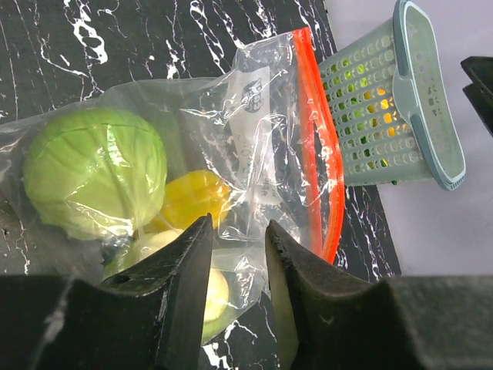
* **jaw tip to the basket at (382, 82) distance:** 15.8 in
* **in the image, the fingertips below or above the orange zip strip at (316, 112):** below
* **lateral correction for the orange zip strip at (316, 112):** right
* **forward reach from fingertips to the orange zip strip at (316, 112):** 3.7 in
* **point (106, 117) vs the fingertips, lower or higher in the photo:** higher
